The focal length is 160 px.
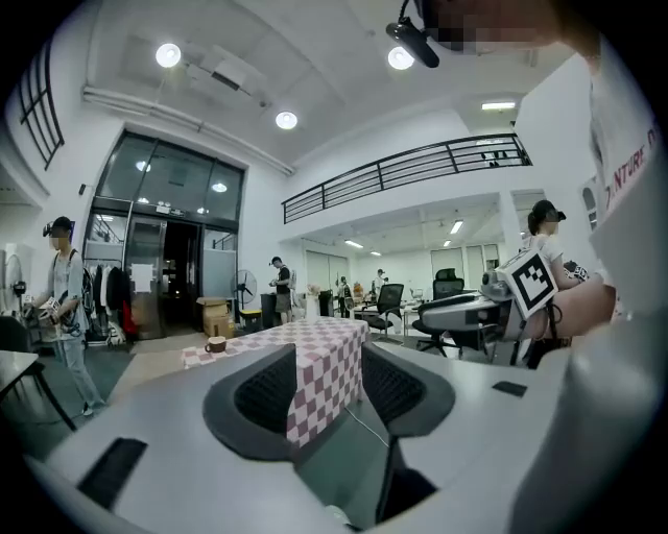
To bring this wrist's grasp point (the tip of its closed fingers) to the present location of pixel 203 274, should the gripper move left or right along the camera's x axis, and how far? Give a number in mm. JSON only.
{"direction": "left", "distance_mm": 2873}

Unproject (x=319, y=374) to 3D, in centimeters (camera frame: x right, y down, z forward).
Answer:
(-4.6, 50.2, 65.3)

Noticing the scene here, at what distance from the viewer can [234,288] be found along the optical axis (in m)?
3.336

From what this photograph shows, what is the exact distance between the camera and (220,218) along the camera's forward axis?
3393 millimetres

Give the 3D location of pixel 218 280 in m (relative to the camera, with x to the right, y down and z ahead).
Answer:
(-2.657, 0.287, 3.310)

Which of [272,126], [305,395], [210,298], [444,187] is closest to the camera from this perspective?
[305,395]

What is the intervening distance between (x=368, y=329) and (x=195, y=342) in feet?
10.155

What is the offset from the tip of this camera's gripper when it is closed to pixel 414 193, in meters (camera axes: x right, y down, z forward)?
(1.568, -1.439, 2.434)

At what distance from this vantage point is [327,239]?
18.668 ft

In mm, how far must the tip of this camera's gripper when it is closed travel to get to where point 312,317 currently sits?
1252

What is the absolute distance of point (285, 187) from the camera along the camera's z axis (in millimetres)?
4889

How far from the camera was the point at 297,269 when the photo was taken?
5129 millimetres

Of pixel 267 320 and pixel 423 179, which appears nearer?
pixel 423 179

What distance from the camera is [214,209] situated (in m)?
3.326

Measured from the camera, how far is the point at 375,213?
296.7cm

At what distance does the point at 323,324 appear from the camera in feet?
3.956

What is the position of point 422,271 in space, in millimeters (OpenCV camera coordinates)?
(4250, 167, 6621)

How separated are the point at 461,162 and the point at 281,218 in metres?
4.833

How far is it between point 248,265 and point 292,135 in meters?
3.902

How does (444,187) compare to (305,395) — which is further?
(444,187)

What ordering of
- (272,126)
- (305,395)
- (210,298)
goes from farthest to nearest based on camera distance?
(272,126)
(210,298)
(305,395)

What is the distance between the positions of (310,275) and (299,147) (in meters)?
4.362

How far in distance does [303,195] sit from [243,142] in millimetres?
2212

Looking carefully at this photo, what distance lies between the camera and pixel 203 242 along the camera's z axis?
3.007 metres

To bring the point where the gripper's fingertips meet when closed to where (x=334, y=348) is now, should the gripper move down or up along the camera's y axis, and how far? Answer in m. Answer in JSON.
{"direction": "down", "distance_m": 0.380}

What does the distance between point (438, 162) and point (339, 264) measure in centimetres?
572.1

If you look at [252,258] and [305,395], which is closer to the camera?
[305,395]
